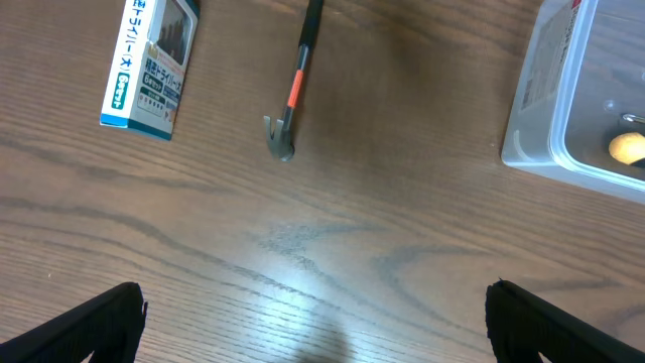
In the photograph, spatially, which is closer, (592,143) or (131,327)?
(131,327)

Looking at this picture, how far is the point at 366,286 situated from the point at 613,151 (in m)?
0.257

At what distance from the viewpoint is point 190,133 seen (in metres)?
0.314

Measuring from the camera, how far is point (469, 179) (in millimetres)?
304

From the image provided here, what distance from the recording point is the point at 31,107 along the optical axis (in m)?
0.321

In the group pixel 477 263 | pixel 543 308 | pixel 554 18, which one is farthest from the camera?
pixel 477 263

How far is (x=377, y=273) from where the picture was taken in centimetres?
30.3

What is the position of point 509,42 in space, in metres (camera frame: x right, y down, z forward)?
(0.175, -0.132, 0.307)

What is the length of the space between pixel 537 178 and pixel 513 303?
27.3 cm

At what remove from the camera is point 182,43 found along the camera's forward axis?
0.976 feet

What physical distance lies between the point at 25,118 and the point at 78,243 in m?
0.135

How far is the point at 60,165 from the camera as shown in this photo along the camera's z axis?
0.318 m

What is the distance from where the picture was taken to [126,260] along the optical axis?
1.024ft

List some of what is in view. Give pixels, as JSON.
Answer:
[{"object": "orange band", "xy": [294, 88]}]

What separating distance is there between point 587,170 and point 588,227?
0.128 meters

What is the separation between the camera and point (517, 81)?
30.5 cm

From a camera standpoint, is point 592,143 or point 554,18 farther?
point 592,143

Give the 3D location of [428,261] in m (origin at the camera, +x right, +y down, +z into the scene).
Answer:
(0.096, 0.073, 0.302)
